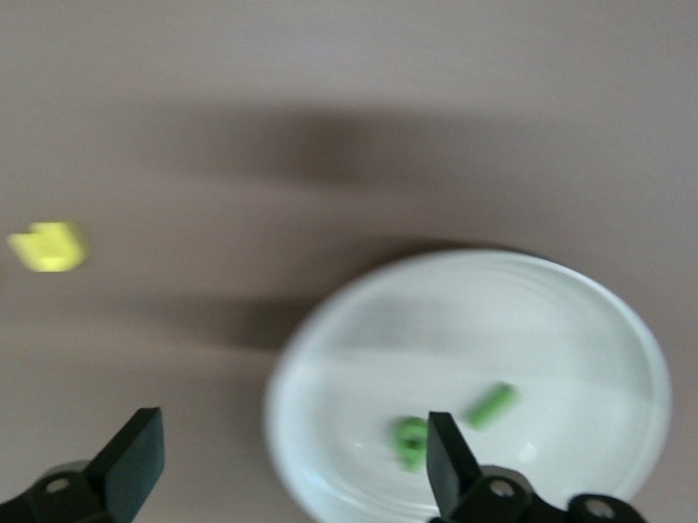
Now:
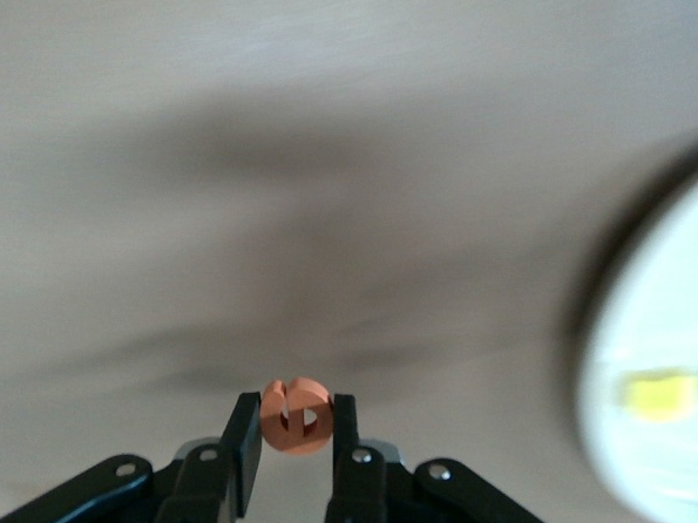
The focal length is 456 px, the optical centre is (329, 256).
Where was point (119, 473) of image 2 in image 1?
on the gripper
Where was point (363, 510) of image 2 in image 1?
on the gripper
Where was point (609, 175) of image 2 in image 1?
[358, 248]
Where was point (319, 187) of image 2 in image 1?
[139, 178]
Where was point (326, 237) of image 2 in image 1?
[136, 217]
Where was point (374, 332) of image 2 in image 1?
[157, 300]
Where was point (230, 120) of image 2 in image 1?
[85, 107]
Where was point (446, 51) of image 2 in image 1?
[253, 114]
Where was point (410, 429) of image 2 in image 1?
[169, 385]
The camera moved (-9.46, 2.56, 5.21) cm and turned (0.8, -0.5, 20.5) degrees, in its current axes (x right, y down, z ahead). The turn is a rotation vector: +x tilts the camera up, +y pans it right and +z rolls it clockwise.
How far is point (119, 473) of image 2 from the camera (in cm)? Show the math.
Match in image 1: it moves with the camera, so can't triangulate
Depth by eye ≈ 10.7 cm
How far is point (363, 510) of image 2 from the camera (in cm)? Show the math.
Match in image 1: it moves with the camera, so can't triangulate
Depth by eye ≈ 9.0 cm
